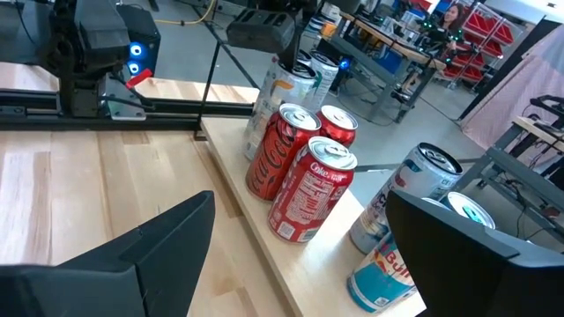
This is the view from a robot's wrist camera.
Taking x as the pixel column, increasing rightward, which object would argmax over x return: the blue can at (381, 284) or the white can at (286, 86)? the blue can
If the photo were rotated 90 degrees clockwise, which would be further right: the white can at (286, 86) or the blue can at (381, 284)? the white can
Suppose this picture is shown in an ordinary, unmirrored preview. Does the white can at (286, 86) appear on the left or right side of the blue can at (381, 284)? left
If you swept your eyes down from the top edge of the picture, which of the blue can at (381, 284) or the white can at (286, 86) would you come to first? the white can
